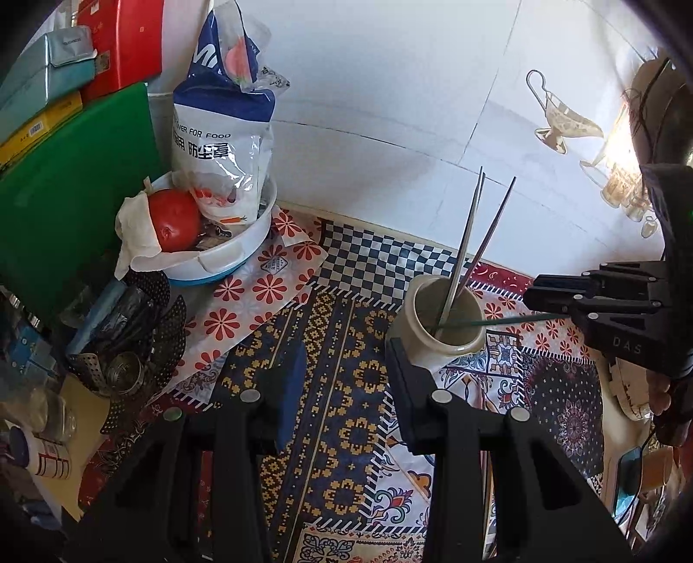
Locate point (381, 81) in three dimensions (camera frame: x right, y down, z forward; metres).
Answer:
(0.037, -0.212, 0.228)

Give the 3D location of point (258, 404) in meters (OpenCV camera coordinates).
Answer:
(-0.027, 0.039, 0.073)

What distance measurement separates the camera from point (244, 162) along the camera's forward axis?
0.708 feet

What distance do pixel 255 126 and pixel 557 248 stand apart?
0.440 meters

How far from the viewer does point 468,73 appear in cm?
19.5

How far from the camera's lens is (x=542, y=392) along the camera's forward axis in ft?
0.982

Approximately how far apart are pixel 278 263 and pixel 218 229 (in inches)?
3.79

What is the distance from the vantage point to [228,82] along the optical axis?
0.144 m

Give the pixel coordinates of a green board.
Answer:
(65, 208)

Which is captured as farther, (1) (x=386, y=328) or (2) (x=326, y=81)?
(1) (x=386, y=328)

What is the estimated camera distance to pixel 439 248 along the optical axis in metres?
0.371

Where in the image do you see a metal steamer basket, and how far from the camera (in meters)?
(143, 347), 0.219 meters

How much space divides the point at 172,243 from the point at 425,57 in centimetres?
32.0

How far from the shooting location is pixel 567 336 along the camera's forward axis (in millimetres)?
372

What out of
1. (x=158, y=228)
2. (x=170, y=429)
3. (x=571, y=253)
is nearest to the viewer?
(x=170, y=429)

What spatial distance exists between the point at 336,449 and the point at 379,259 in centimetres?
26.8

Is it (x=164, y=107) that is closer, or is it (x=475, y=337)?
(x=475, y=337)

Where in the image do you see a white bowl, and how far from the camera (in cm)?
(225, 260), 25.1 cm

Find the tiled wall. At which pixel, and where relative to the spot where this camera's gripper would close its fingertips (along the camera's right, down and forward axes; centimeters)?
[390, 108], offset (4.8, -22.4, 12.0)

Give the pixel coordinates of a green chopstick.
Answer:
(511,321)

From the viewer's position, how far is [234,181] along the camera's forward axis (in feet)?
0.729

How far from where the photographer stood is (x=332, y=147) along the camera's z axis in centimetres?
30.3

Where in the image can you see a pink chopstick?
[483,247]
